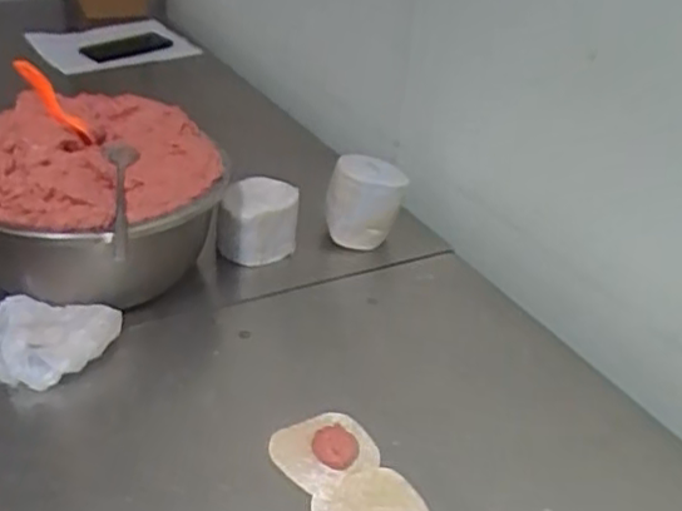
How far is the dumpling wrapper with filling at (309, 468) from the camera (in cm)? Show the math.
Endpoints: (280, 470), (367, 431)
Physical span ~ 7.8 cm
Span in the image = sqrt((367 - 280)**2 + (470 - 431)**2) = 95 px
Focal length ~ 780 px
Distance from the camera = focal length * physical span / span in the image = 780 * 7.8 / 95 = 64.0 cm
